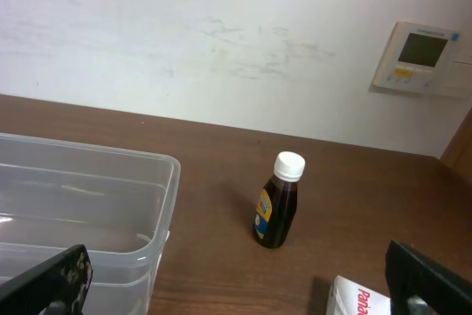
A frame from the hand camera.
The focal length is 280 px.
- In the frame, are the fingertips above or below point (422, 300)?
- above
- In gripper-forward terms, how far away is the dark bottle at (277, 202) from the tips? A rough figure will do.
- 19 cm
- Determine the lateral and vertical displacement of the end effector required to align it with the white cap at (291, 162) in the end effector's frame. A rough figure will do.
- 7 cm right, 6 cm down
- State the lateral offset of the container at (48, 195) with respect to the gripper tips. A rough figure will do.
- 19 cm left
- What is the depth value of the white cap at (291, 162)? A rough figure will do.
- 29 cm
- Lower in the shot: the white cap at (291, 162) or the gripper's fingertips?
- the gripper's fingertips
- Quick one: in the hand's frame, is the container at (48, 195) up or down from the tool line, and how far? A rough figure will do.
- 9 cm down
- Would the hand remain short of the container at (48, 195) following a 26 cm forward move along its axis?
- no
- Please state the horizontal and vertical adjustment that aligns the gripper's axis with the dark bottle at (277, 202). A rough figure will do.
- 5 cm right, 10 cm down
